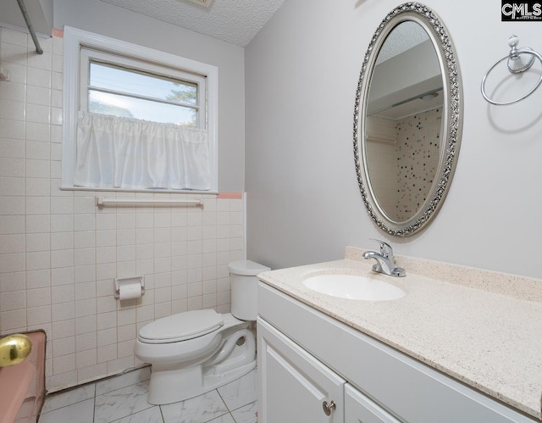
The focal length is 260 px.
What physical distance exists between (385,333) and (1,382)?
152 centimetres

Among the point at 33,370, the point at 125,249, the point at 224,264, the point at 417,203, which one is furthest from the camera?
the point at 224,264

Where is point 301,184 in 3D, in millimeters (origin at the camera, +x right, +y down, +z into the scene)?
(184, -166, 1578)

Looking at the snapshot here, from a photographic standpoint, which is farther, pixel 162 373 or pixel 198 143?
pixel 198 143

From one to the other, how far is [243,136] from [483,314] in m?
2.01

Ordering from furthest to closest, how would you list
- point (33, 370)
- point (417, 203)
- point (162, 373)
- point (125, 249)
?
point (125, 249)
point (162, 373)
point (33, 370)
point (417, 203)

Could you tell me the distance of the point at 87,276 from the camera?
1682 mm

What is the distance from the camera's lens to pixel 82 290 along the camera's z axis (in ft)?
5.48

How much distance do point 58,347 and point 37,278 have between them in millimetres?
457

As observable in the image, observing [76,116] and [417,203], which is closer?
[417,203]

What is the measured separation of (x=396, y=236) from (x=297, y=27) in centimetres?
140

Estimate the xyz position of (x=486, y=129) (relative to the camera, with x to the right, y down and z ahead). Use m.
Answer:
(0.67, -0.26, 0.80)

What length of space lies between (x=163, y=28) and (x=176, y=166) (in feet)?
3.36

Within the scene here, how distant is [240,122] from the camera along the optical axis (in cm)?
224

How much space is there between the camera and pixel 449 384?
44cm

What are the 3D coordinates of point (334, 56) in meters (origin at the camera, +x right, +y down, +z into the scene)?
(0.33, -0.80, 1.33)

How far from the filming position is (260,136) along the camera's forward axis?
6.57ft

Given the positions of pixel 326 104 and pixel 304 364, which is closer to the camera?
pixel 304 364

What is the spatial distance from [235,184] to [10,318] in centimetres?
164

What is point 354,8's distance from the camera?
123cm

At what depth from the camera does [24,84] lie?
1.52m

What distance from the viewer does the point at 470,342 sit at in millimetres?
506

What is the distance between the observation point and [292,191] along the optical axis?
5.41 feet
